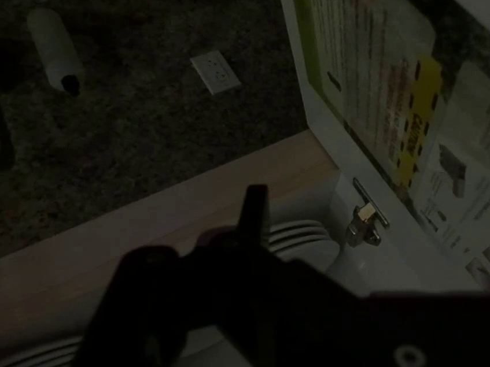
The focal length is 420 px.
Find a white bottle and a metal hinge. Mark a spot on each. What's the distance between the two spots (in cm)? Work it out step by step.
White bottle: pixel (59, 56), depth ~ 77.3 cm
Metal hinge: pixel (363, 233), depth ~ 48.9 cm
Gap across the image ~ 58.4 cm
Depth gap = 77.3 - 48.9 = 28.4 cm
Total distance = sqrt(gap across the image**2 + depth gap**2) = sqrt(58.4**2 + 28.4**2) = 64.9 cm
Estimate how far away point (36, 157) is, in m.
0.759
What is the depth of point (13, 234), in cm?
68.3
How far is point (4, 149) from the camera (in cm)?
68.9
